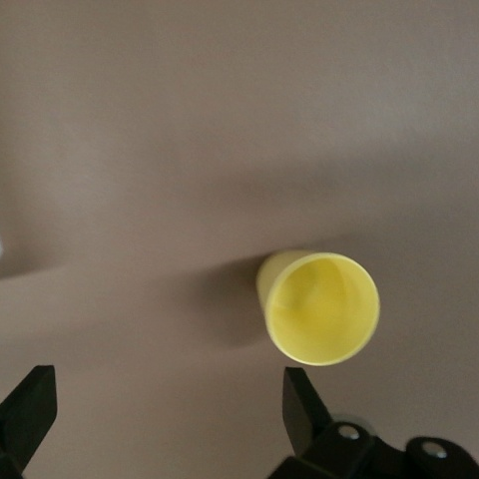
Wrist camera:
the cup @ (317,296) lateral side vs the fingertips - right
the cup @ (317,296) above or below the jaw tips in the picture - above
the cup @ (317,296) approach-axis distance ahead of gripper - 17 cm
